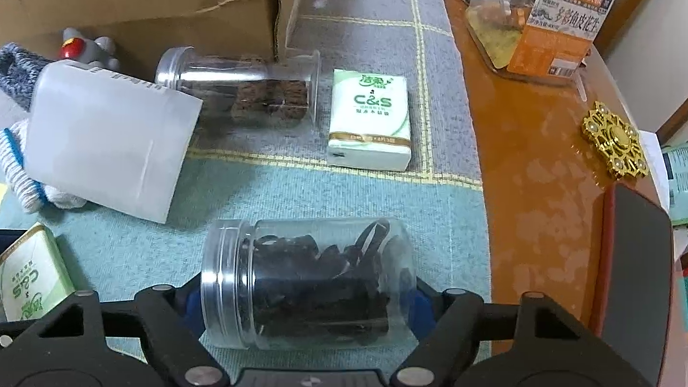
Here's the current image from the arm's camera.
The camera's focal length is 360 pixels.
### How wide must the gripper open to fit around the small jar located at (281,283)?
46 mm

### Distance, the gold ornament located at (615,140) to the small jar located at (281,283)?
274 mm

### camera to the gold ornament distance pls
205 mm

